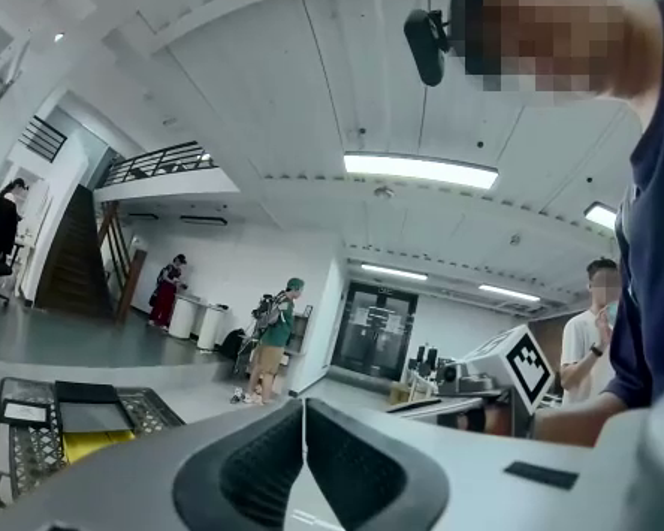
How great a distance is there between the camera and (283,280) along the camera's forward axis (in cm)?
377.8

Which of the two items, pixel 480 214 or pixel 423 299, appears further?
pixel 423 299

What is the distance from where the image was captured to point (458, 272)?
164.49 inches

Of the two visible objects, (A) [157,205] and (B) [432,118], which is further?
(A) [157,205]

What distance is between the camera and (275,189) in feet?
9.243

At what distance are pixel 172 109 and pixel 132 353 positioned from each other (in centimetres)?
254.7

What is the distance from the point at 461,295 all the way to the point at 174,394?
6020 millimetres

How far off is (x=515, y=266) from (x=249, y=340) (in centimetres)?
465.0

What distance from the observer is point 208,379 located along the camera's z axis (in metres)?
2.549

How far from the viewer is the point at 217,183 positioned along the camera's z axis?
307.7 centimetres

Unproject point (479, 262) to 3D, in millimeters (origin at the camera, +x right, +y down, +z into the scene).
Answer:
(2638, -97, 3758)

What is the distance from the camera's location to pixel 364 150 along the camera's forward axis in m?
2.170

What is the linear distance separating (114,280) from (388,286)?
7302 millimetres

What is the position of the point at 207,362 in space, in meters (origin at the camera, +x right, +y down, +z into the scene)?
(-1.677, 1.303, 2.588)

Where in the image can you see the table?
[20, 452]

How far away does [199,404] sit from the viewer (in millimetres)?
1860

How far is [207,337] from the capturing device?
3.221 m

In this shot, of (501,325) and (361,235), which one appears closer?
(361,235)
